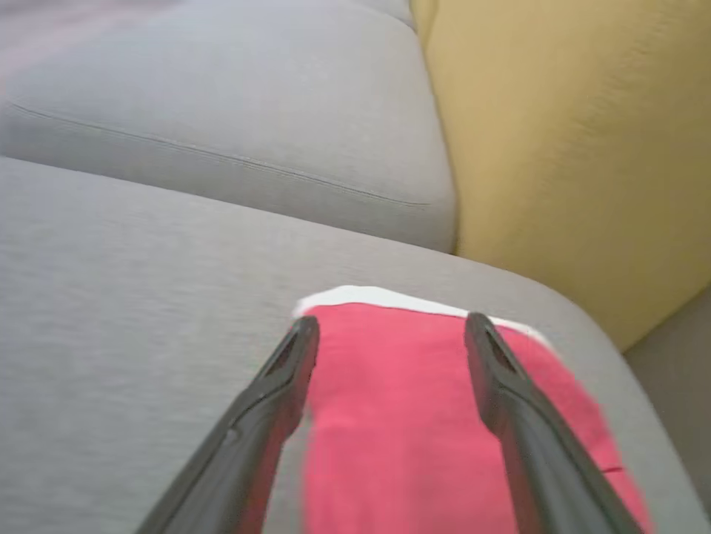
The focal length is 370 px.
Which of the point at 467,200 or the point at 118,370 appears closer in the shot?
the point at 118,370

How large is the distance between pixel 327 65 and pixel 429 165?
12.08 inches

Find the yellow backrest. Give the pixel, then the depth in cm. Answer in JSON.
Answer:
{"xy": [614, 149], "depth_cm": 32.6}

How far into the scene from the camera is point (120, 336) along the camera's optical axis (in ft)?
0.622

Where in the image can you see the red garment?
[392, 429]

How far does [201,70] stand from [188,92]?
0.233 feet

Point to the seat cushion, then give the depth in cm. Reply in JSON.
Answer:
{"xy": [95, 312], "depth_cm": 19.8}

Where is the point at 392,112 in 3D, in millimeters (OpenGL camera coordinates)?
(62, 255, -621)

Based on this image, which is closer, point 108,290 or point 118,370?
point 118,370

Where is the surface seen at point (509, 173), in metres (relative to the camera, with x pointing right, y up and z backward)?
(0.183, 0.110, -0.428)

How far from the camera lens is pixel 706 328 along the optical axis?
0.429 m

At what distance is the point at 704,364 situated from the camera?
42.0 centimetres

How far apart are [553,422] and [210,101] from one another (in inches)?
20.63

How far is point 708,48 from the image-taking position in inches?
10.62

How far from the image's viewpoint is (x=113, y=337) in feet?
0.619

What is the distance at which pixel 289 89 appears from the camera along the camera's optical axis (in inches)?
21.85

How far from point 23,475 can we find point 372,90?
26.43 inches

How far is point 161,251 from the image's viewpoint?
24.6 cm

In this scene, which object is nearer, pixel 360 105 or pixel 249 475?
pixel 249 475

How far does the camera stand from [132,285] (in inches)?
8.62
